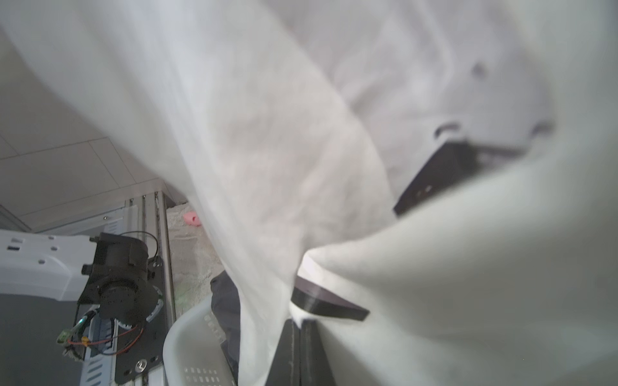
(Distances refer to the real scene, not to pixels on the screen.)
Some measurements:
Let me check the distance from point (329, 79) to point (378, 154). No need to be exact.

23 mm

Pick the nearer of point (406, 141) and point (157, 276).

Point (406, 141)

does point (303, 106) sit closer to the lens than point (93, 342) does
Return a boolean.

True

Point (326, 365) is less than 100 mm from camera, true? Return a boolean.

True

